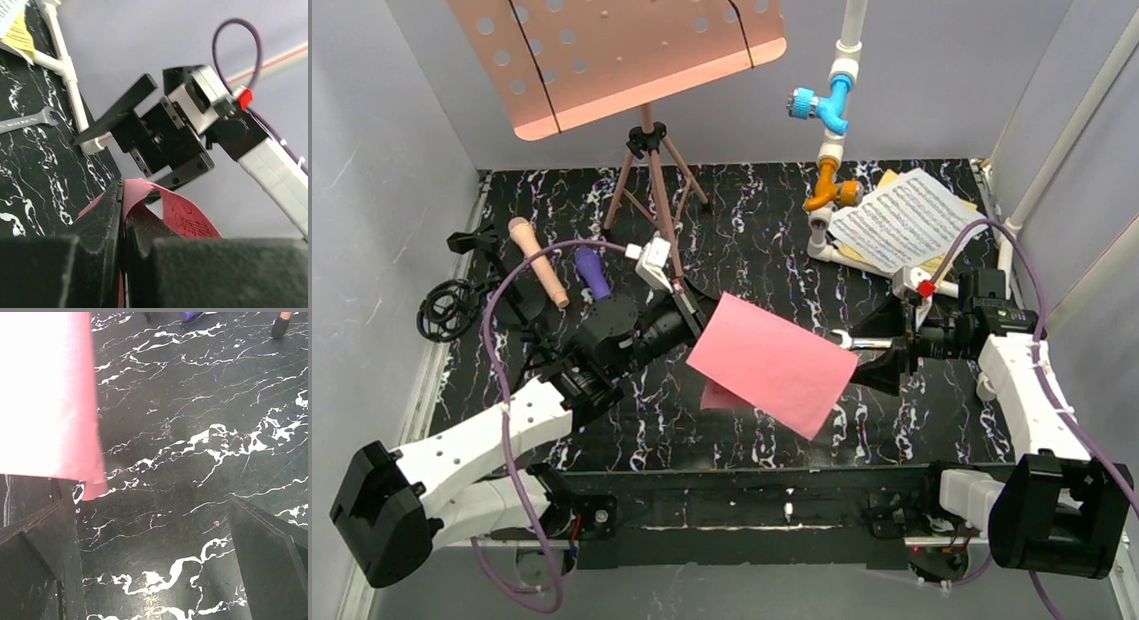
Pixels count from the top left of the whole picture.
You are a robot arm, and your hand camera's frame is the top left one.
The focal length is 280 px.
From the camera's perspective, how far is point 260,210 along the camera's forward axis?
0.75 m

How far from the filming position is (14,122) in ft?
1.47

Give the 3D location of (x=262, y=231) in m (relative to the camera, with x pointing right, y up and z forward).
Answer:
(0.290, -0.208, 0.772)

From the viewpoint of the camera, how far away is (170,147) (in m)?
0.34

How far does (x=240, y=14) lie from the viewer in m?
0.59

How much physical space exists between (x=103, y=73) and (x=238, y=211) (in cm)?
50.5

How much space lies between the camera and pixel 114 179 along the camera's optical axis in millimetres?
715

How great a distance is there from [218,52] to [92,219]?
1.993 feet

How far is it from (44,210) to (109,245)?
16.72 inches

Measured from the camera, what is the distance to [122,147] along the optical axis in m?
0.36

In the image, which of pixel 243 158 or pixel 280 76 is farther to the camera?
pixel 280 76

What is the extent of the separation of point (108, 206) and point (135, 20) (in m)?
0.63

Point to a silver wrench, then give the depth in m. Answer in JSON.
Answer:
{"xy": [10, 126], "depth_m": 0.436}

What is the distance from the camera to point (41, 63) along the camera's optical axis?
0.56 meters

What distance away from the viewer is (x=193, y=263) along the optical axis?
32mm

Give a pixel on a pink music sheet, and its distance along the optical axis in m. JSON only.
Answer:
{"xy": [184, 215], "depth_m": 0.156}

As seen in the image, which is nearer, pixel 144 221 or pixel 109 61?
pixel 144 221

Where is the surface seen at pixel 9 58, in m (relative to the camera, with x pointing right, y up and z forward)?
(-0.270, 0.179, 0.495)

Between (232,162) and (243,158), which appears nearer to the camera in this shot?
(243,158)
